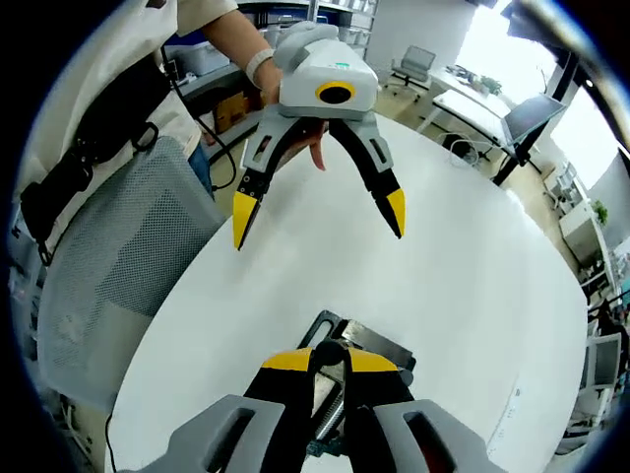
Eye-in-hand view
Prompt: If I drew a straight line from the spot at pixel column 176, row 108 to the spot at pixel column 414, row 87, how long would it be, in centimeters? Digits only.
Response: 390.4

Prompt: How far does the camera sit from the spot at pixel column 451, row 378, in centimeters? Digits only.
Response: 21.0

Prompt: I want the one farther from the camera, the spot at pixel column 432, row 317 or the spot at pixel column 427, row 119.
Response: spot at pixel column 427, row 119

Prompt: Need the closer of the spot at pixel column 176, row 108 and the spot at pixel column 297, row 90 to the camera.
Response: spot at pixel column 297, row 90

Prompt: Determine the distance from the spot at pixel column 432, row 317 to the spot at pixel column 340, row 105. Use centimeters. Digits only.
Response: 27.1

